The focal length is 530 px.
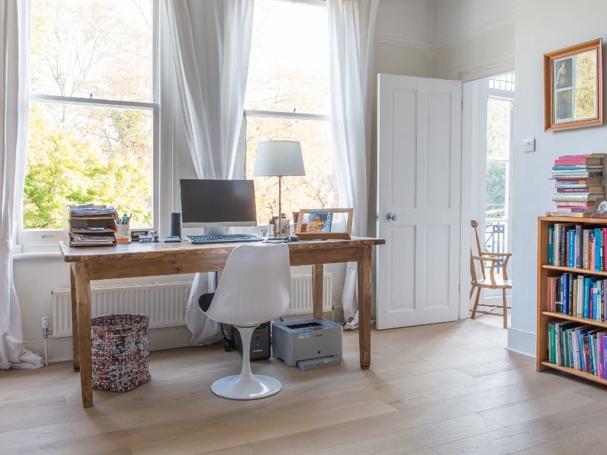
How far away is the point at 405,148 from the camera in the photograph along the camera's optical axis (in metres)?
4.42

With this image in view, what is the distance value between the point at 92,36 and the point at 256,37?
120 centimetres

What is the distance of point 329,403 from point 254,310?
2.05ft

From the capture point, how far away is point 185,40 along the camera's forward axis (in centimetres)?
365

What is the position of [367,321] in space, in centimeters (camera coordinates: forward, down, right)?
(338, 60, 41)

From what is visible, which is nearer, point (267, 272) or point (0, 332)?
point (267, 272)

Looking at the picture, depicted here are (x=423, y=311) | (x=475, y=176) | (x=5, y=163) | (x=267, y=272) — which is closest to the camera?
(x=267, y=272)

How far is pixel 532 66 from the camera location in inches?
141

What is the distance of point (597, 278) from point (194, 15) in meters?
3.08

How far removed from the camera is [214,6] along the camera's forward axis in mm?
3725

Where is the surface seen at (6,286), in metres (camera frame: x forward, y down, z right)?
(3.23, 0.37, -1.83)

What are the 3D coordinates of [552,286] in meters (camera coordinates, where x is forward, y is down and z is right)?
(3.24, 0.35, 1.50)

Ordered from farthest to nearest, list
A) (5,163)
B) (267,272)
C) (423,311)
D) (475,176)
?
(475,176), (423,311), (5,163), (267,272)

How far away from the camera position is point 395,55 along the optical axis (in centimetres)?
473

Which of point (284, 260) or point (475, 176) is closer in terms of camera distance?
point (284, 260)

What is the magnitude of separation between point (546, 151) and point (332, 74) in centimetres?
174

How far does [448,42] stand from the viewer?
4734 mm

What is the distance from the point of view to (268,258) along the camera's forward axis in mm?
2674

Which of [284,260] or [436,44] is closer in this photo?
[284,260]

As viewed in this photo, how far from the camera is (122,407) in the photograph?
2694mm

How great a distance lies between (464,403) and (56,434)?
1.99 metres

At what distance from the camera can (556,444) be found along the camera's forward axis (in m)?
2.30

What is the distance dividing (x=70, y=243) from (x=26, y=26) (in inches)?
57.7
